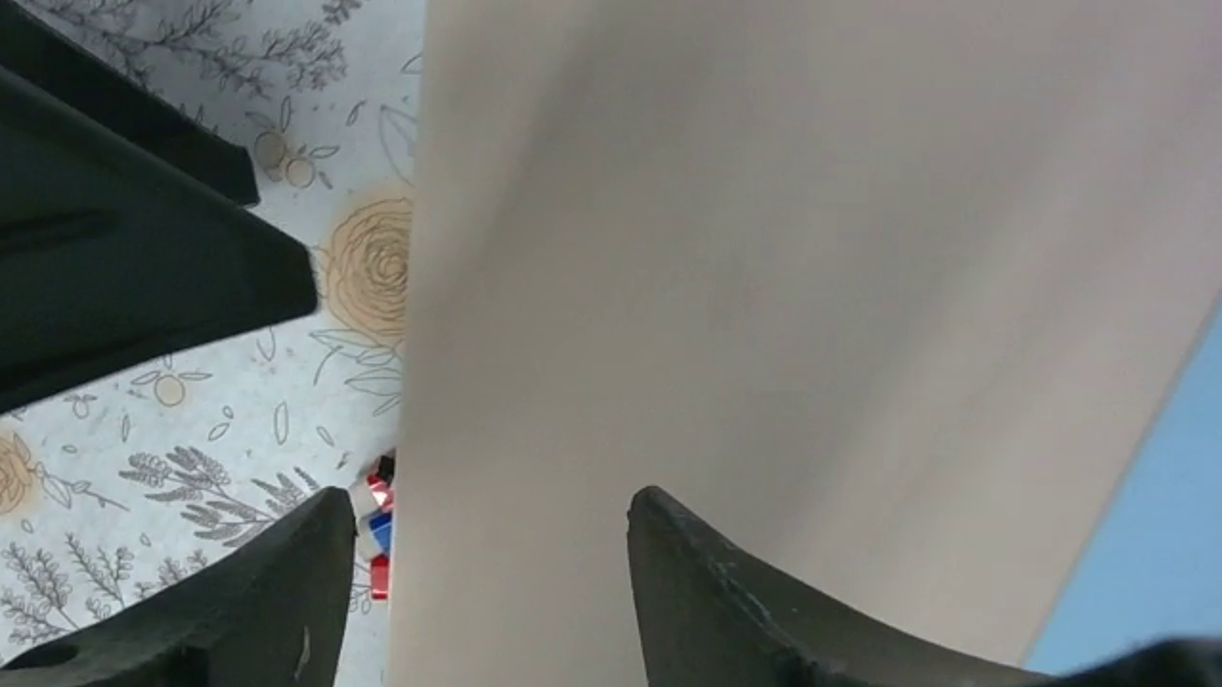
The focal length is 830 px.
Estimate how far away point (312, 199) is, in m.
0.236
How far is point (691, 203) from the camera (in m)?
0.235
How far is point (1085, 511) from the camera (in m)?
0.248
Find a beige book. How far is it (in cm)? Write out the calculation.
Pixel: (848, 178)
Opposite edges: (406, 394), (1165, 394)
Apparent span = 1165 − 406 = 759 px
True span ≈ 22.4 cm
Distance = focal length × true span ÷ apparent span = 830 × 22.4 ÷ 759 = 24.5 cm
